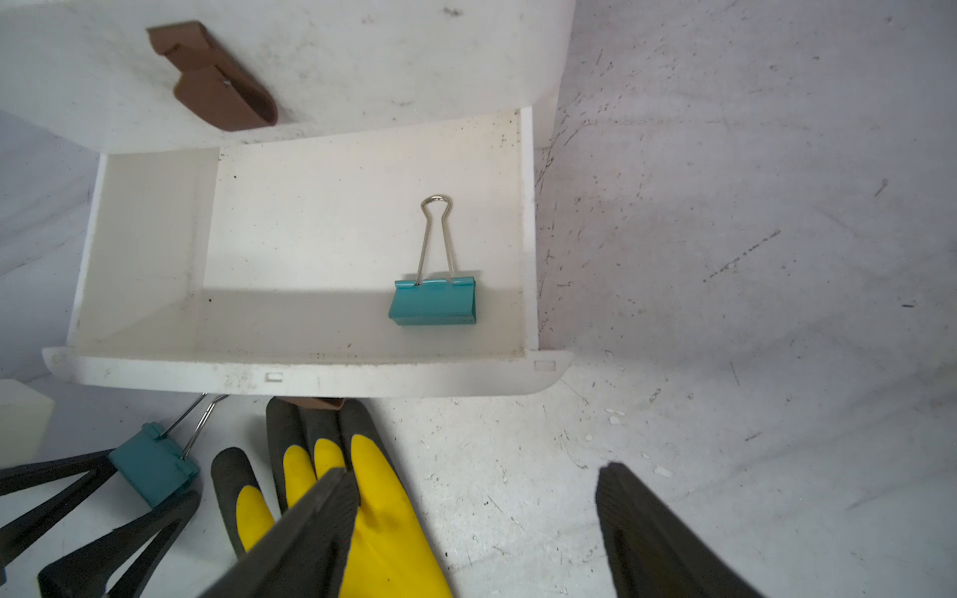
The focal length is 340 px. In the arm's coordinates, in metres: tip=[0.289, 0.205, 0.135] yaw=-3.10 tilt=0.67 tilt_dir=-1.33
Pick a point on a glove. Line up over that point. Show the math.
Glove: pixel (320, 441)
Where the gripper would land: (503, 416)
Gap right in the image ≈ -0.107 m
Gap up in the image ≈ -0.014 m
Image right, in the arm's axes = (cos(yaw), sin(yaw)) = (cos(-3.10), sin(-3.10)) = (-0.999, -0.042)
Image up, in the arm's axes = (-sin(yaw), cos(yaw)) = (0.042, -0.999)
Move = gap right × image right + gap up × image up = -0.107 × (-0.999, -0.042) + (-0.014) × (0.042, -0.999) = (0.106, 0.018) m
Target = tip + move = (0.289, 0.205) + (0.106, 0.018) = (0.395, 0.223) m
Distance to move = √(0.106² + 0.018²) = 0.108 m
Lined up before moving (within 0.02 m)? 0.108 ≥ 0.02, so no
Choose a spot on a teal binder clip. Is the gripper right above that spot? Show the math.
Teal binder clip: pixel (430, 302)
Where the gripper would land: (503, 416)
Gap right in the image ≈ -0.042 m
Gap up in the image ≈ 0.065 m
Image right, in the arm's axes = (cos(yaw), sin(yaw)) = (cos(-3.10), sin(-3.10)) = (-0.999, -0.042)
Image up, in the arm's axes = (-sin(yaw), cos(yaw)) = (0.042, -0.999)
Move = gap right × image right + gap up × image up = -0.042 × (-0.999, -0.042) + 0.065 × (0.042, -0.999) = (0.045, -0.063) m
Target = tip + move = (0.289, 0.205) + (0.045, -0.063) = (0.334, 0.142) m
Distance to move = √(0.045² + (-0.063)²) = 0.077 m
Lined up (within 0.02 m)? 0.077 ≥ 0.02, so no
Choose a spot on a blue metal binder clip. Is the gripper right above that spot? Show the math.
Blue metal binder clip: pixel (157, 468)
Where the gripper would land: (503, 416)
Gap right in the image ≈ -0.235 m
Gap up in the image ≈ -0.038 m
Image right, in the arm's axes = (cos(yaw), sin(yaw)) = (cos(-3.10), sin(-3.10)) = (-0.999, -0.042)
Image up, in the arm's axes = (-sin(yaw), cos(yaw)) = (0.042, -0.999)
Move = gap right × image right + gap up × image up = -0.235 × (-0.999, -0.042) + (-0.038) × (0.042, -0.999) = (0.233, 0.048) m
Target = tip + move = (0.289, 0.205) + (0.233, 0.048) = (0.522, 0.253) m
Distance to move = √(0.233² + 0.048²) = 0.238 m
Lined up (within 0.02 m)? 0.238 ≥ 0.02, so no
